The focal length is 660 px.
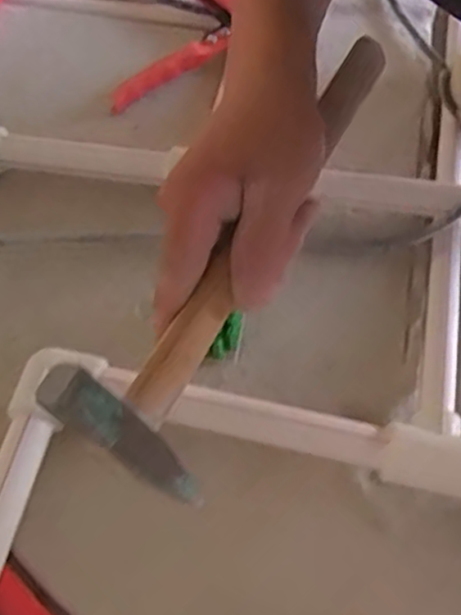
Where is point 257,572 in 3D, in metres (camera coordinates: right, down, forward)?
(0.015, 0.151, 0.371)

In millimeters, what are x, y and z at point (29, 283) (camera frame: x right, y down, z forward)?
(-145, -17, 466)

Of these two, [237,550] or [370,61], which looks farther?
[370,61]

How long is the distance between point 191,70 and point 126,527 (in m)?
0.385

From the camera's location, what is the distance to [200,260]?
325 mm

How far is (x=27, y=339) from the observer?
450 millimetres

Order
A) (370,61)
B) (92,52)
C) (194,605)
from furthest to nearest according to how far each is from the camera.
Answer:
(92,52) > (370,61) > (194,605)

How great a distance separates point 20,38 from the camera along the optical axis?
2.040 feet

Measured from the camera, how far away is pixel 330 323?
1.509 feet

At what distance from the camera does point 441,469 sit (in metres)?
0.379

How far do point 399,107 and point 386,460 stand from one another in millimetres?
337

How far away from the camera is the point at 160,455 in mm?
303

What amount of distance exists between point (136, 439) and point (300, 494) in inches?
5.82

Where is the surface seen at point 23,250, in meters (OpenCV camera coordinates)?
(-0.148, -0.040, 0.463)

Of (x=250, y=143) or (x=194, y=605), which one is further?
(x=194, y=605)

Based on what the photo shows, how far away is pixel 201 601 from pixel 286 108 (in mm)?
268

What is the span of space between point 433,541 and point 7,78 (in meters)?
0.516

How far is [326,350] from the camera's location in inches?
17.69

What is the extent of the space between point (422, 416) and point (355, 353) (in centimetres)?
6.6

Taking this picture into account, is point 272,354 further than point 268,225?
Yes

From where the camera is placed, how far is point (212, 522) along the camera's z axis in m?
0.381

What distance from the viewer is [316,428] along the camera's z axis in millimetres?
394

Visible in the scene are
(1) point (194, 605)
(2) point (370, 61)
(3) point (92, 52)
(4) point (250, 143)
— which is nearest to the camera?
(4) point (250, 143)
